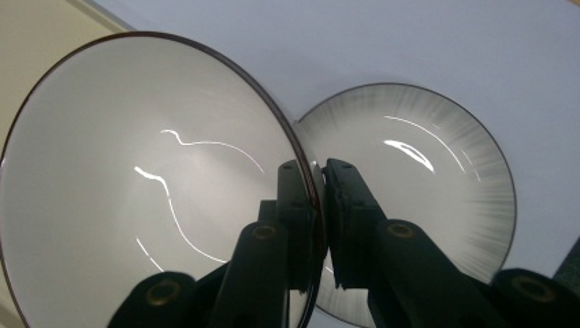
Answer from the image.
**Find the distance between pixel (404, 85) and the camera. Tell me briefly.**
Approximately 232 mm.

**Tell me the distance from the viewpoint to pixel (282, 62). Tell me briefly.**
Its depth is about 263 mm.

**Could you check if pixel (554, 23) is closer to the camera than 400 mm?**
yes

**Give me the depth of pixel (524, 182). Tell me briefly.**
About 246 mm.

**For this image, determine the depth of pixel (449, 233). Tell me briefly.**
231 mm or so.

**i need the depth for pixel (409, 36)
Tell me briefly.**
256 mm or so.

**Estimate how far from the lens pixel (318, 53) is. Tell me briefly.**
It's roughly 261 mm from the lens.

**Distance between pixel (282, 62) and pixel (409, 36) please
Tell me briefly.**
It comes to 112 mm.

